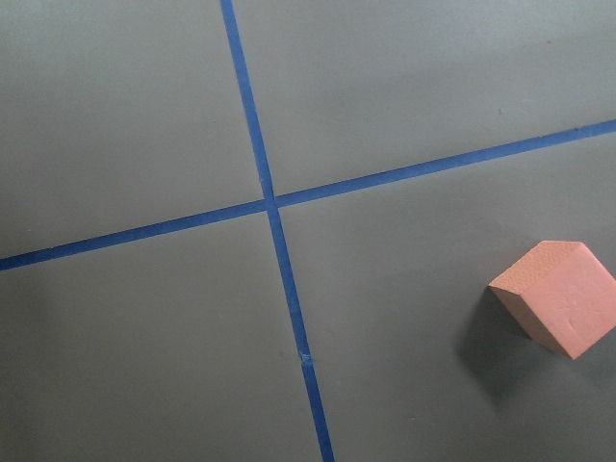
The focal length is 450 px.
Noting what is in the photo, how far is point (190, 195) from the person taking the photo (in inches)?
14.89

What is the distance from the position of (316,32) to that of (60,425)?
39.7 cm

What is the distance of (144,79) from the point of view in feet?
1.241

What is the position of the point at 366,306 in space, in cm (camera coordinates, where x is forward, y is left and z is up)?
(37.8, -4.9, -6.2)

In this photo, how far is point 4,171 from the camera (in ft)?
1.241

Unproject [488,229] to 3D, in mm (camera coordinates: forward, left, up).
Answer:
(378, -152, 3)

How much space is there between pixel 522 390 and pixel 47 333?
0.404m

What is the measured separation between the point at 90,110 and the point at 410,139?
0.890 feet

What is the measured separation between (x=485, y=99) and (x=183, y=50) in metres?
0.259

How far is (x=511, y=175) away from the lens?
0.378 metres

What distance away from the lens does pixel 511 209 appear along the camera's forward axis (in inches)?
14.88

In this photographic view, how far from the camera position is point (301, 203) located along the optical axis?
0.378 meters

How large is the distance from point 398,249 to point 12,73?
0.361m

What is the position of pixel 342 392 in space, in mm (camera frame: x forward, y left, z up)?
(378, -28, -134)

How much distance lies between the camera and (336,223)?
0.378 meters

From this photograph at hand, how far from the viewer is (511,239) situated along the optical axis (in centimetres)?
37.8

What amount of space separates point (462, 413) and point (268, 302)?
0.620 ft

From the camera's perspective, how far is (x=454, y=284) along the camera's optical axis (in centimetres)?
37.8
